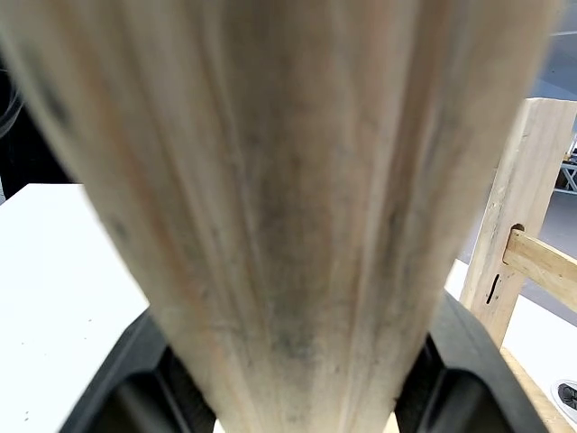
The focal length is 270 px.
dist the crossbar at pixel (542, 258) to the point at (319, 21), in centimetres?
Answer: Best guess: 21.0 centimetres.
Say how far the point at (85, 318) is from the point at (431, 142). Report lengths in centimetres.
Answer: About 33.6 centimetres, straight-line.
what is distance between the point at (19, 235) and the point at (152, 327)
Report lengths in centimetres.
Answer: Just about 49.3 centimetres.
